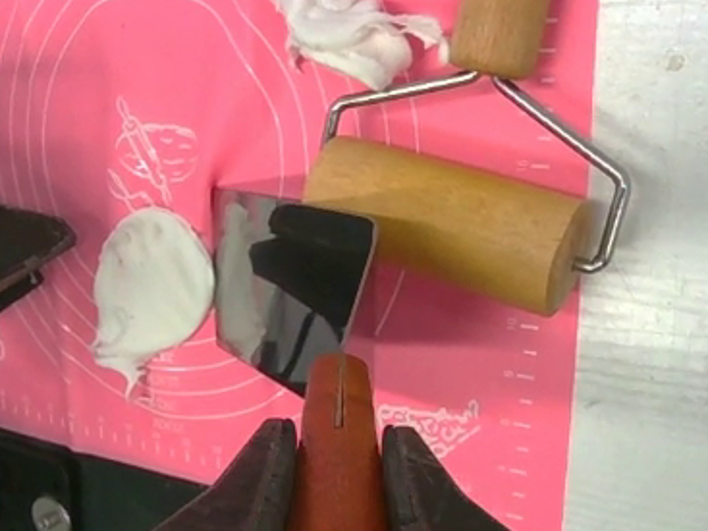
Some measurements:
> Which way must the scraper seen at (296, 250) move to reach the wooden roller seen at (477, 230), left or right?
right
> Quick check: is the wooden roller too wide for fingers that open to 6.7cm?
no
